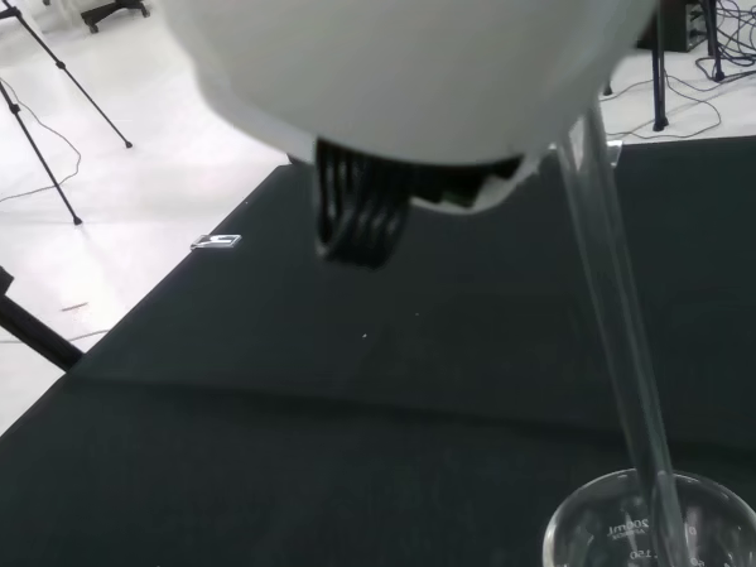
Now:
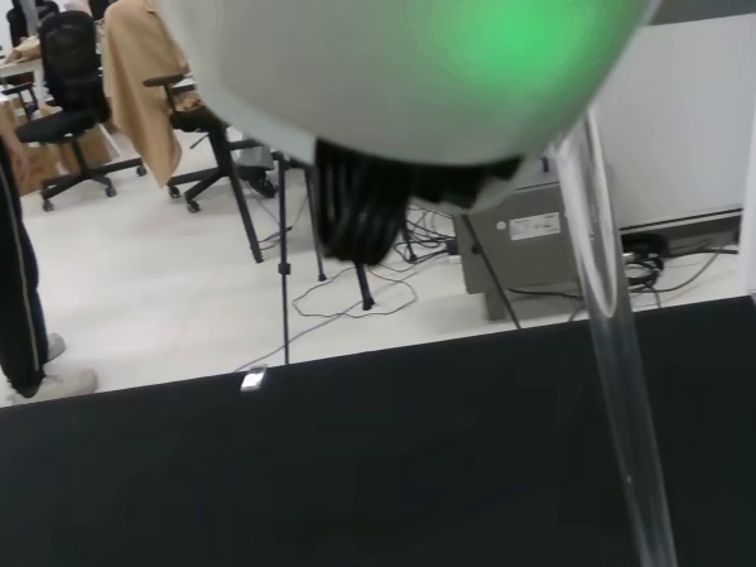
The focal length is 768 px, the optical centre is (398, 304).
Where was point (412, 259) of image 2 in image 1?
[718, 77]
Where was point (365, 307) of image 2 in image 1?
[656, 128]
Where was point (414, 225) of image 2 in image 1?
[728, 37]
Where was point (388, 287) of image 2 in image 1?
[687, 106]
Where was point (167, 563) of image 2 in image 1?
[528, 337]
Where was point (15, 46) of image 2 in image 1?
out of view
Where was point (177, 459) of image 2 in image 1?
[526, 229]
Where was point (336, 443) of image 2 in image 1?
[735, 235]
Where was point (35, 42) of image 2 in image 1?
out of view
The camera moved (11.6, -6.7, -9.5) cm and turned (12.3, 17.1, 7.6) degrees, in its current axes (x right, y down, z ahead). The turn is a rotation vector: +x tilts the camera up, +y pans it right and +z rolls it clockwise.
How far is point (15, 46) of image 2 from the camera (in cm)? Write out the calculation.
Match in image 1: out of view, so can't triangulate
Depth ≈ 575.7 cm
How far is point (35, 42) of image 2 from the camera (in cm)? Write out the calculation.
Match in image 1: out of view, so can't triangulate
Depth ≈ 549.1 cm
